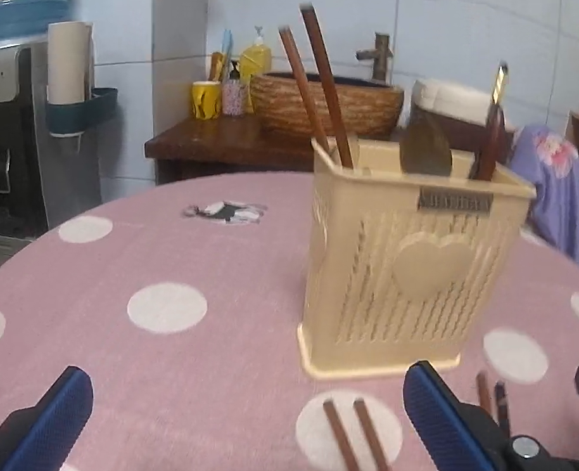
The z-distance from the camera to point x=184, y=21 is 924 millimeters.
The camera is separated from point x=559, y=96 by 1067 millimeters.
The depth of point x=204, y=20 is 1067 millimeters.
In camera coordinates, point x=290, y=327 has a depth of 318 millimeters.
